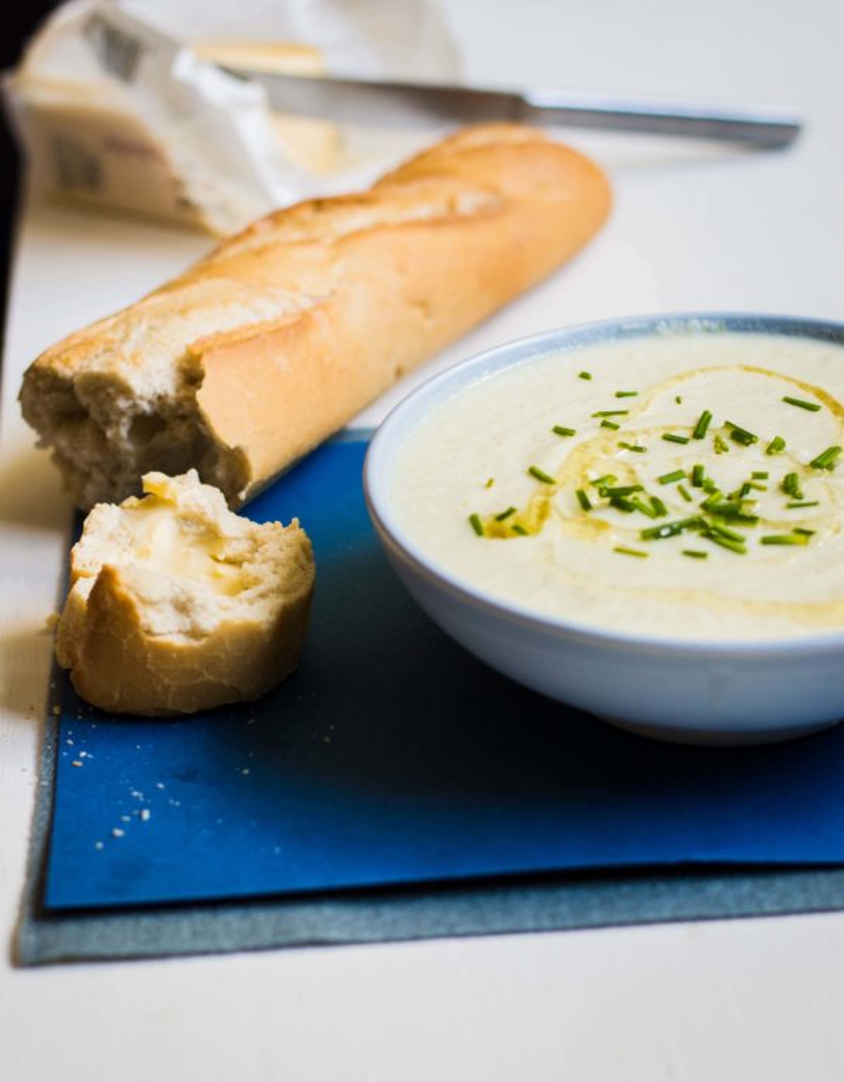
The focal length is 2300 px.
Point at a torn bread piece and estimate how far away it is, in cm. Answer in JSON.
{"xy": [183, 602], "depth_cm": 58.8}
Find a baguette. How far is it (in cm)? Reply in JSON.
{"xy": [309, 314], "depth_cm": 71.3}
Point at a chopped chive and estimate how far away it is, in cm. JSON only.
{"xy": [669, 529], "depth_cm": 56.2}
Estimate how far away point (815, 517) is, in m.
0.567
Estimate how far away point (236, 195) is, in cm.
88.8
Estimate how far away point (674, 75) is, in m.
1.063
